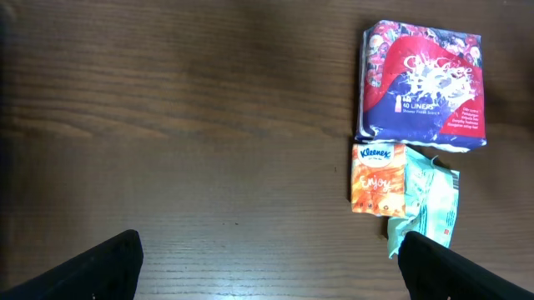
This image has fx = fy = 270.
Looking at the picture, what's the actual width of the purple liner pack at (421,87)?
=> 0.125 meters
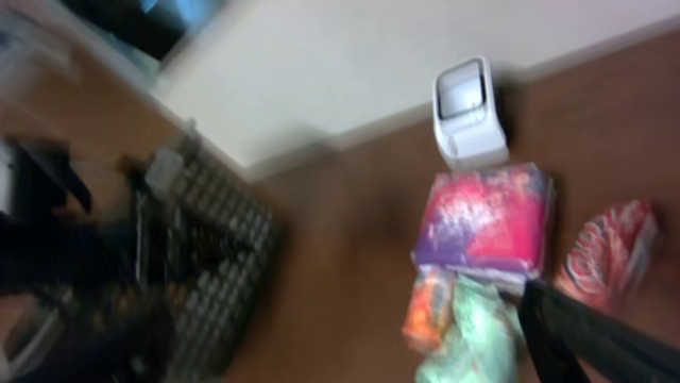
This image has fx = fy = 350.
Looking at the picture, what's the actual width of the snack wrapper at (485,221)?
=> 0.128 meters
